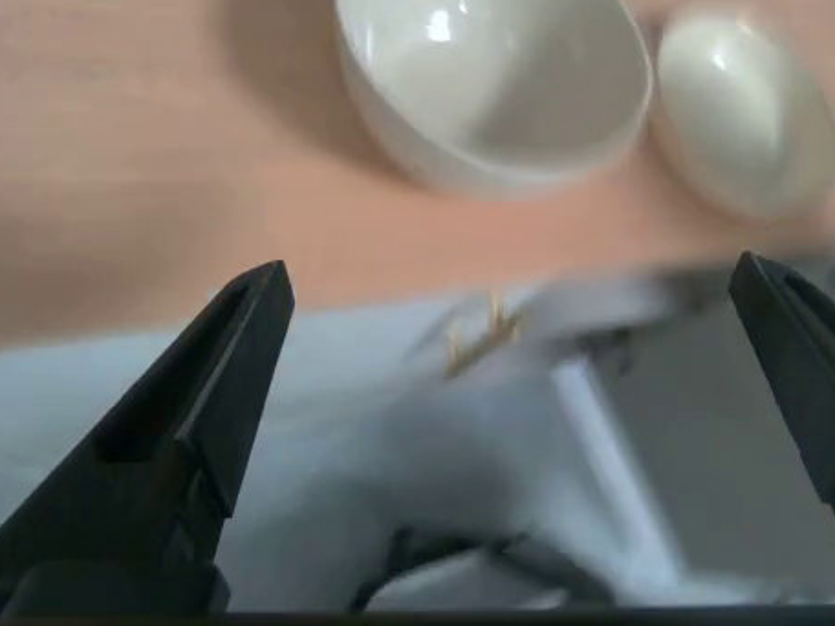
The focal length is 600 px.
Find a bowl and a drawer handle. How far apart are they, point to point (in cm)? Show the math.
Bowl: at (742, 119), depth ≈ 37.8 cm
Drawer handle: at (466, 354), depth ≈ 45.3 cm
Difference across the image ≈ 23.5 cm
Depth difference = 45.3 − 37.8 = 7.5 cm
Straight-line distance = √(difference across the image² + depth difference²) = √(23.5² + 7.5²) = 24.7 cm
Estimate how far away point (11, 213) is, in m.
0.202
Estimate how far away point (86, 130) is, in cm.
22.2
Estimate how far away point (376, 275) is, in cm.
24.3
